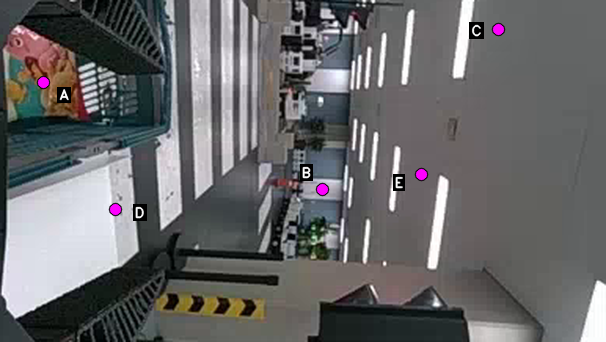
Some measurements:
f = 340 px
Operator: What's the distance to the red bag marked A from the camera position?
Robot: roughly 0.36 m
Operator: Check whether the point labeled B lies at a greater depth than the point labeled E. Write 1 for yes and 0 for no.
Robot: 1
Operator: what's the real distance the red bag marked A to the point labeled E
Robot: roughly 5.07 m
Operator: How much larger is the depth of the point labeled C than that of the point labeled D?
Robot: roughly 1.22 m
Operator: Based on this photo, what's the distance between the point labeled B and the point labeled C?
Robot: roughly 10.64 m
